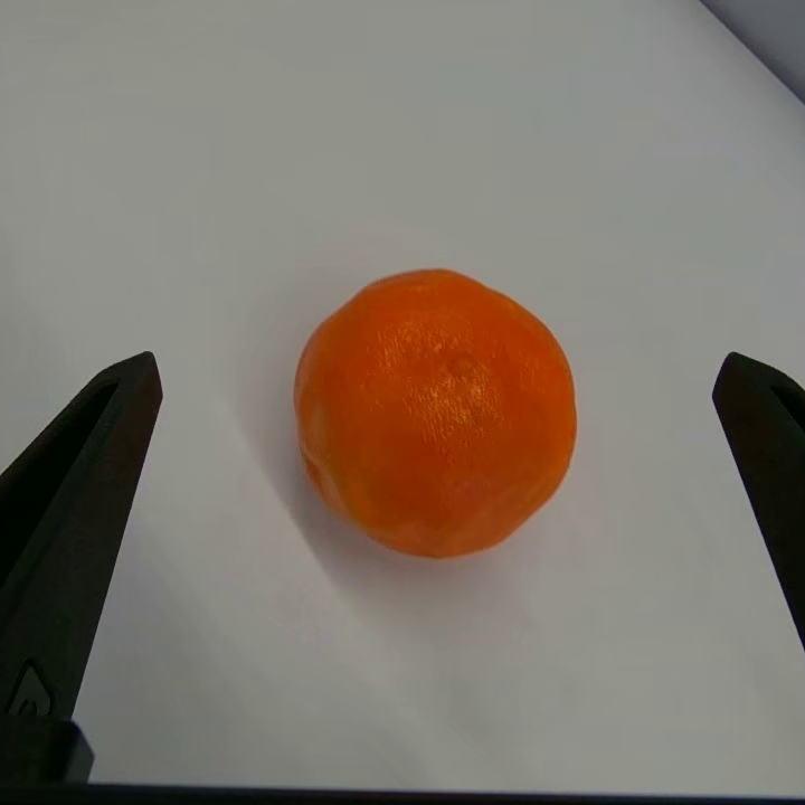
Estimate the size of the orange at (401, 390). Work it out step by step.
Actual size ≈ 7.8 cm
Edge pixels: (315, 331), (552, 494)
Size in the image = √((552 - 315)² + (494 - 331)²) = 288 px
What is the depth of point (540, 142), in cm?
31.6
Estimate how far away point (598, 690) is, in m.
0.22
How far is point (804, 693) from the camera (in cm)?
22.3
